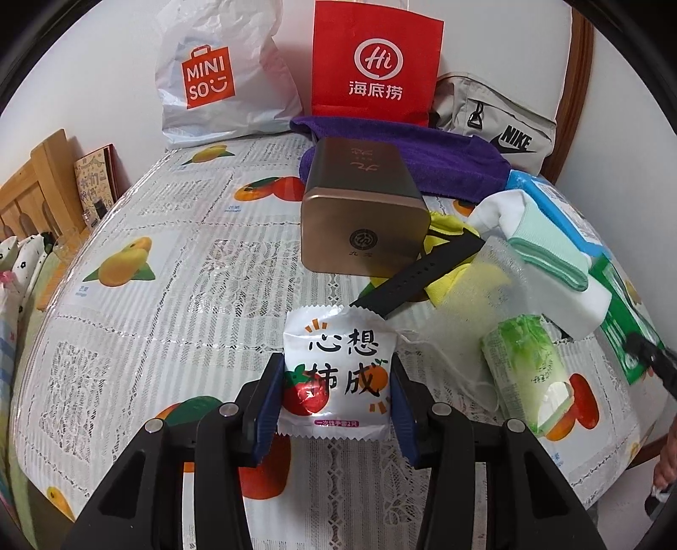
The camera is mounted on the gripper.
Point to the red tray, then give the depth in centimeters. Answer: no red tray in view
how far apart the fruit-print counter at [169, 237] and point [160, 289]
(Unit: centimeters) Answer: 6.5cm
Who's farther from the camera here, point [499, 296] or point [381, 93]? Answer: point [381, 93]
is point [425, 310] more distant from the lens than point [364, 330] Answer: yes
